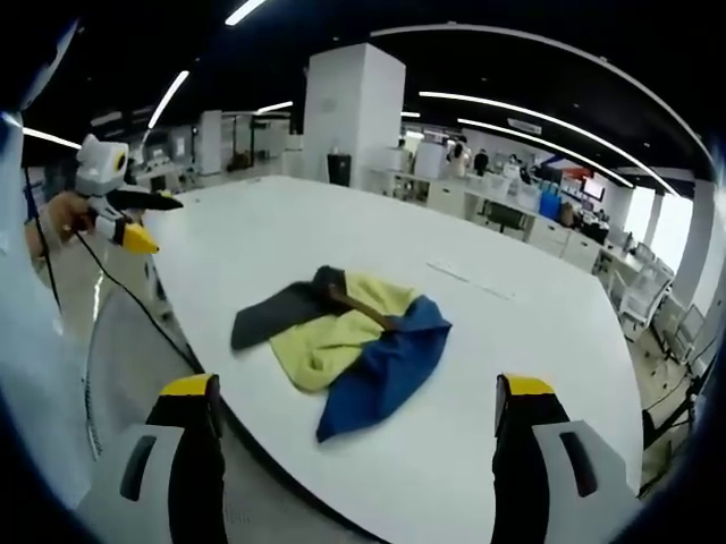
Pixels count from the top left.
[request] Estimate how far pixel (302, 81) lies from pixel (335, 168) in the physical scene.
A: 1.98 meters B: 1.39 meters C: 2.82 meters
[reply] A
[request] What is the direct line distance between pixel (179, 178) and pixel (356, 132)?
A: 9.60 meters B: 6.58 meters C: 4.51 meters D: 3.09 meters
[reply] C
[request] Tell me the distance from the viewpoint to pixel (179, 178).
A: 25.47 meters B: 4.22 meters C: 7.68 meters D: 13.98 meters
[reply] B
